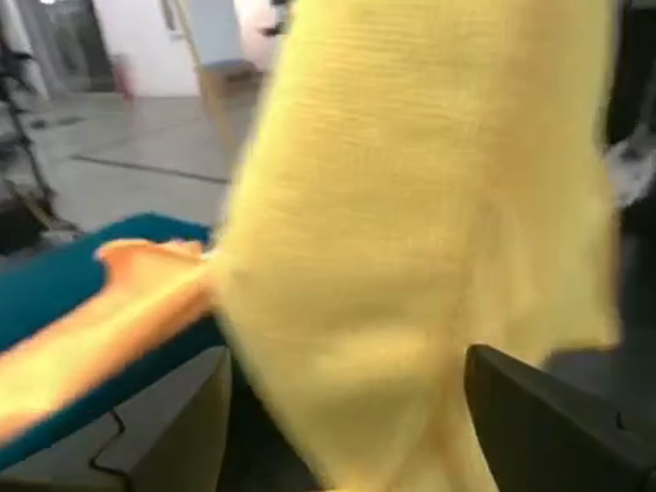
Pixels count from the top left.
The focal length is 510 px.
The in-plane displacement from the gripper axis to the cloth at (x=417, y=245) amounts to 1.6 centimetres to the right and 2.4 centimetres up.
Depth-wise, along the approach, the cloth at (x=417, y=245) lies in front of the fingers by 1.6 centimetres.
